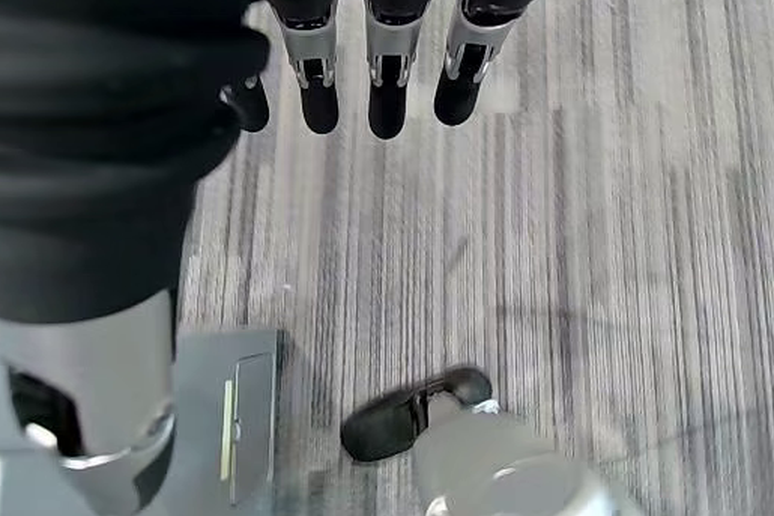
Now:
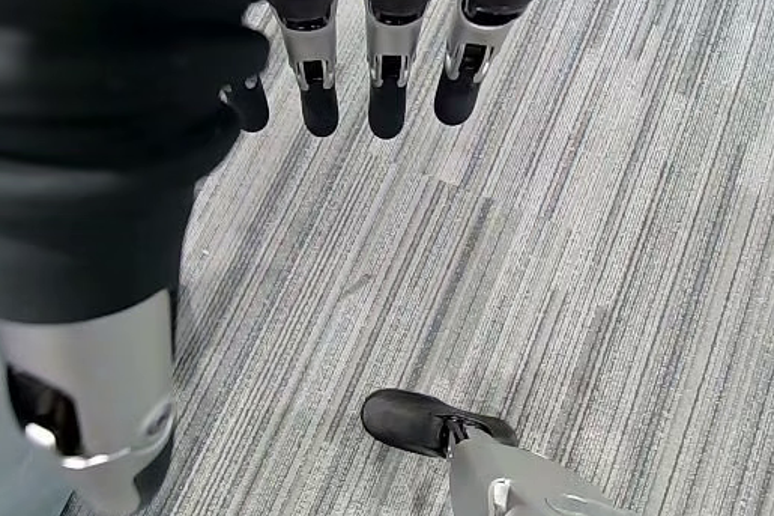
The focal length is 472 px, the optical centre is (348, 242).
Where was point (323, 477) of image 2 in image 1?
hidden
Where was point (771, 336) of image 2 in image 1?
out of view
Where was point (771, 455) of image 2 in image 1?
out of view
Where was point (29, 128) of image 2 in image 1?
on the gripper
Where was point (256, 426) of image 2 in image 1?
hidden
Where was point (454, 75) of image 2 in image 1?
on the gripper
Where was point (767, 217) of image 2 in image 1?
out of view
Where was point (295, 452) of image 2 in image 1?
hidden
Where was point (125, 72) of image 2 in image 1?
on the gripper
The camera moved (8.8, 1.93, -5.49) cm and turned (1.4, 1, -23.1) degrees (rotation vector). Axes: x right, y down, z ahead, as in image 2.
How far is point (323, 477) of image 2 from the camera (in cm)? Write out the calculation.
In image 1: hidden, so can't triangulate
Depth ≈ 55.6 cm
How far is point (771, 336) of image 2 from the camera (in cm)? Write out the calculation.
In image 1: out of view, so can't triangulate
Depth ≈ 55.7 cm
